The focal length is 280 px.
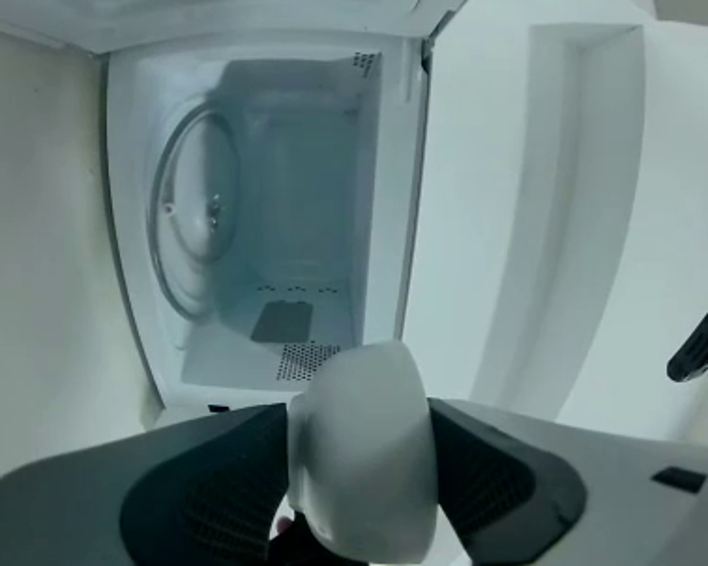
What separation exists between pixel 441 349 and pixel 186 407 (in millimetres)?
509

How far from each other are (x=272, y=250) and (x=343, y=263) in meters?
0.12

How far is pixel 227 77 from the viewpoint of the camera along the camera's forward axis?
23.5cm

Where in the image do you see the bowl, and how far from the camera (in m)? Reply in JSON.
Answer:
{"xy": [364, 445], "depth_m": 0.095}

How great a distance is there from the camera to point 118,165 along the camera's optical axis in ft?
0.54

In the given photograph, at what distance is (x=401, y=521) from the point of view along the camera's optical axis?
8.8 cm

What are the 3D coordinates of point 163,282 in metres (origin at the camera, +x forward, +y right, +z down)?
(0.217, -0.163, 0.001)

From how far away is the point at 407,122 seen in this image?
167mm

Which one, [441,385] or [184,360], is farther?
[441,385]

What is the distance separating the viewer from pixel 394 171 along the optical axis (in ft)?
0.59

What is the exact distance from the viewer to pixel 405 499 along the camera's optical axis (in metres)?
0.09

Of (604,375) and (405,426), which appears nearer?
(405,426)

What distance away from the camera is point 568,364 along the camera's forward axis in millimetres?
522

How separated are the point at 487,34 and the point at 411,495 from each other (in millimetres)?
623

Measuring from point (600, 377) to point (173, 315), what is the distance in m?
0.81

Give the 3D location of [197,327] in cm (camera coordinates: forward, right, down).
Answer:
(28.6, -17.0, 5.0)

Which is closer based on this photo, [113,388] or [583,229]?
[113,388]

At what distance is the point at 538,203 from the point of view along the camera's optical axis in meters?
0.50
